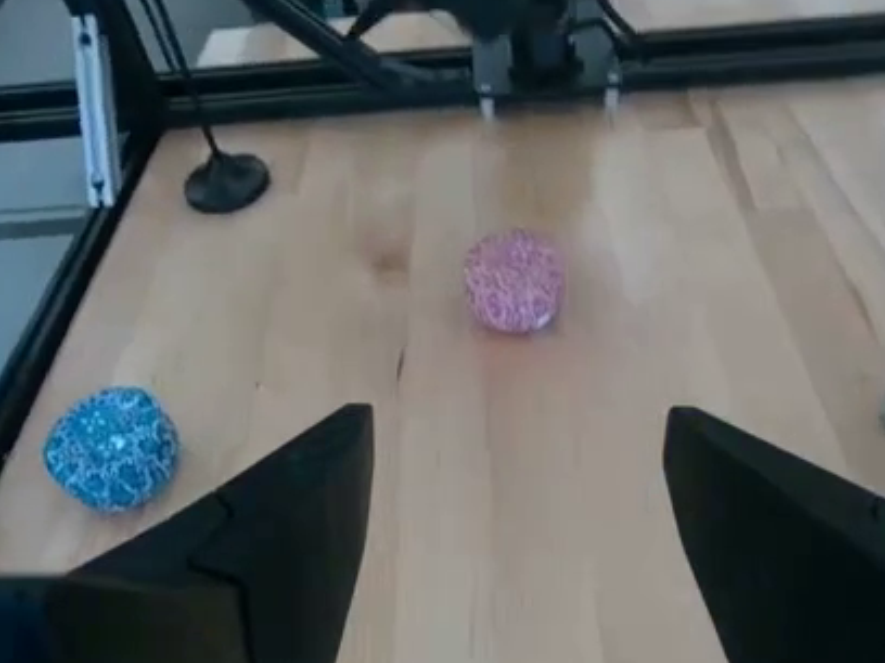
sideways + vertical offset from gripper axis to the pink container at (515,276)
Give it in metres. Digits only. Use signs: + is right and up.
[0.021, -0.070]
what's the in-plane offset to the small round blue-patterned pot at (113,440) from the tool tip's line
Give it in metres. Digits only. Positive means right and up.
[-0.191, -0.132]
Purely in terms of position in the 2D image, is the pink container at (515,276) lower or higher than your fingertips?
higher
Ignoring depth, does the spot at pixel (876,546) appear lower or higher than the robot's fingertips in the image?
lower
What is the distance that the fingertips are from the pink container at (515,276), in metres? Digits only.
0.317
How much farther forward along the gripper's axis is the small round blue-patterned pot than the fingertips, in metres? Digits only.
0.221
